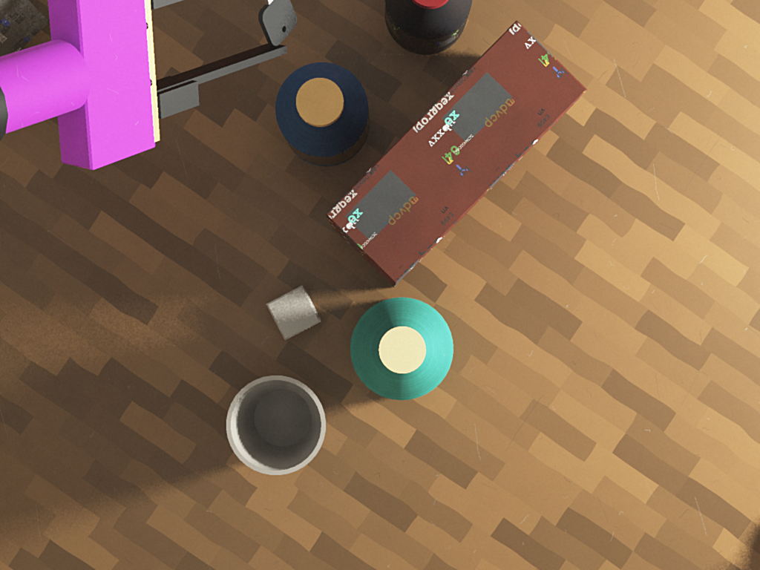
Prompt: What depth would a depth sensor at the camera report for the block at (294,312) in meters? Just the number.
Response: 1.62

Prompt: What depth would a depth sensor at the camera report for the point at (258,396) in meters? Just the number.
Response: 1.62

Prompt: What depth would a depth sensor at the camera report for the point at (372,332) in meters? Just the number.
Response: 1.52

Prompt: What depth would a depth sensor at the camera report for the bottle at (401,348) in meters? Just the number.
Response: 1.50

